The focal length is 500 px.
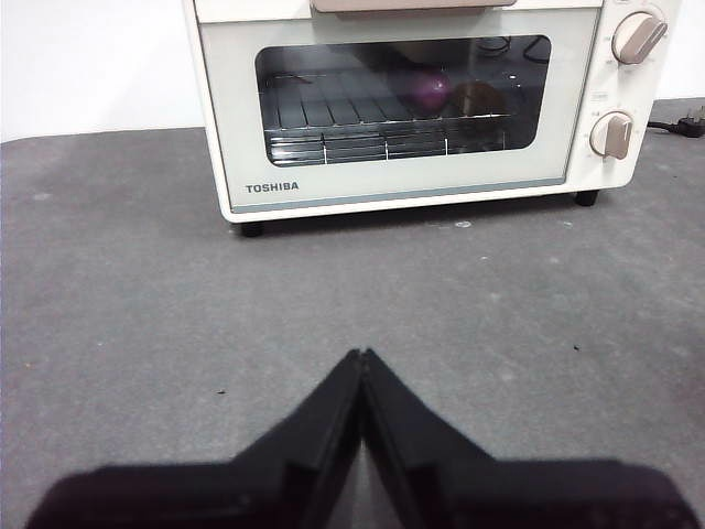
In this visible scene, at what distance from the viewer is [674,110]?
75.5 cm

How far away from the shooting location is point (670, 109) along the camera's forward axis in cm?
76.1

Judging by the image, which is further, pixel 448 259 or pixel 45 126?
pixel 45 126

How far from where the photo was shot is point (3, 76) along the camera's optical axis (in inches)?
25.82

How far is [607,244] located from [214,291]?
1.063 feet

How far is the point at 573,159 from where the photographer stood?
1.417ft

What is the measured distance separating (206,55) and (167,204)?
201 millimetres

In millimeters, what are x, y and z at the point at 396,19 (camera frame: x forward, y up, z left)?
(347, 170, -24)

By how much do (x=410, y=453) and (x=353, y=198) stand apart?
13.84 inches

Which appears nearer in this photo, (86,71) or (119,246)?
(119,246)

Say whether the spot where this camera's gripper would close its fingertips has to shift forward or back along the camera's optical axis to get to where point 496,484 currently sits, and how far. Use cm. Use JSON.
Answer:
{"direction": "back", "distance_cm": 7.0}

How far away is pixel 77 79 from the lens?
0.672m

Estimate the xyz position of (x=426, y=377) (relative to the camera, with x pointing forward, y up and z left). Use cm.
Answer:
(29.9, -6.7, -3.9)

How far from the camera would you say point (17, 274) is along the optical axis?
398 millimetres

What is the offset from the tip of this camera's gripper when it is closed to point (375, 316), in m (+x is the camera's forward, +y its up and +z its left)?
(0.224, -0.006, -0.009)

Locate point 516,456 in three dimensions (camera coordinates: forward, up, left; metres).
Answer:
(0.252, -0.096, -0.078)

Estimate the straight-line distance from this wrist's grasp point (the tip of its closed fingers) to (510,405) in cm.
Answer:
18.4

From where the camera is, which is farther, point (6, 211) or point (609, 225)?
point (6, 211)

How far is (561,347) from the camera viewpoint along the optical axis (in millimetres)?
318

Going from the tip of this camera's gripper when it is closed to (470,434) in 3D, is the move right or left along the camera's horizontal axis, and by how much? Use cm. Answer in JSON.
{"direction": "right", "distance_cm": 5.7}

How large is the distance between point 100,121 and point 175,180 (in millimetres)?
241

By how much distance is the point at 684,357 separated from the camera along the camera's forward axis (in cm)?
31.0

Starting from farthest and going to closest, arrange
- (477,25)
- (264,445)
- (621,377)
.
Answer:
(477,25) → (621,377) → (264,445)

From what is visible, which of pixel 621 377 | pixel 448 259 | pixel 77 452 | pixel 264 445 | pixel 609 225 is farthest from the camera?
pixel 609 225

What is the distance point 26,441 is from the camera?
0.264 meters

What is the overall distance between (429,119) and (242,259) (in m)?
0.189

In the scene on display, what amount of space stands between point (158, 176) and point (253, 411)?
0.377 metres
